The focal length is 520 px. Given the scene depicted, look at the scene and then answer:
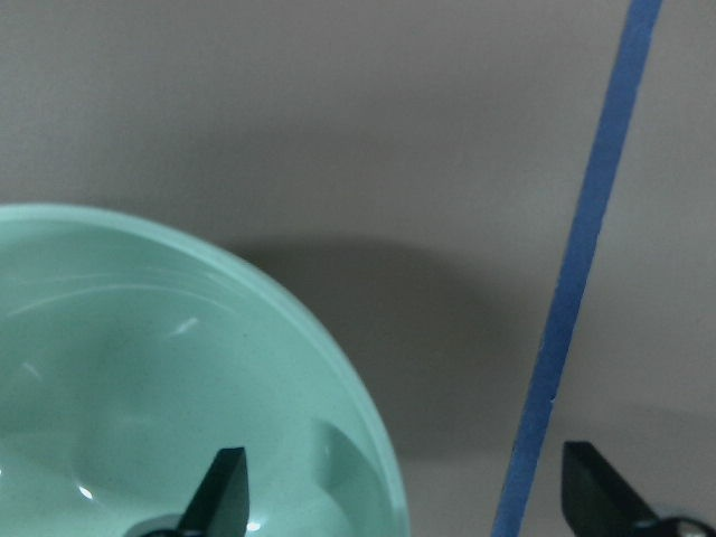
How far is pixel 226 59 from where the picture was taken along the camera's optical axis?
0.165 meters

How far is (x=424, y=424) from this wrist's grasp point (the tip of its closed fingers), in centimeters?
2.3

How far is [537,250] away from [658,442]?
0.268 feet

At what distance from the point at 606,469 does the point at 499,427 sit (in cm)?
5.6

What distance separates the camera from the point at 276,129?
16.8cm

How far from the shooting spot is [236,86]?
6.55 inches

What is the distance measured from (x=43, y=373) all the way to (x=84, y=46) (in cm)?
10.5

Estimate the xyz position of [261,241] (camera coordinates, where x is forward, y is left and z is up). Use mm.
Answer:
(172, 33, 10)

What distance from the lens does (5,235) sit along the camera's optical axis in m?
0.143

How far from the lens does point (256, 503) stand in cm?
17.6

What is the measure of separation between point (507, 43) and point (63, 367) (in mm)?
176

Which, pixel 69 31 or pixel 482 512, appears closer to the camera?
pixel 69 31

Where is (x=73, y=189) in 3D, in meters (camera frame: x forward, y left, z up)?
(0.171, 0.095, 0.027)

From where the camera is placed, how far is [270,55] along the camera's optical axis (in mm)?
165

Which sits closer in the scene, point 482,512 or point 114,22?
point 114,22

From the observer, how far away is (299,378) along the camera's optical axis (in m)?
0.174

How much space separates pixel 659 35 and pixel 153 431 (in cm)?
20.9

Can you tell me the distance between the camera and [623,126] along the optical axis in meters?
0.167

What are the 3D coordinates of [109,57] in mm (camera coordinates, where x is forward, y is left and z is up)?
(165, 80, 68)

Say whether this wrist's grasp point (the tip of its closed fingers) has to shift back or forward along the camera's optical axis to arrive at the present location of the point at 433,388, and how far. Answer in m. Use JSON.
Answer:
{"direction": "forward", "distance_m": 0.019}

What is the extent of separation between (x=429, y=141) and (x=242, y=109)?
6.1 centimetres

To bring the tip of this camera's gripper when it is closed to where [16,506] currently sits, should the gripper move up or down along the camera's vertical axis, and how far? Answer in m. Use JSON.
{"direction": "down", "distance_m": 0.019}

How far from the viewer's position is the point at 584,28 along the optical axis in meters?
0.163

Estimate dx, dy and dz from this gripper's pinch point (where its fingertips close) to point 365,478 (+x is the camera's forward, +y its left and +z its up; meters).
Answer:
(0.016, 0.011, -0.013)
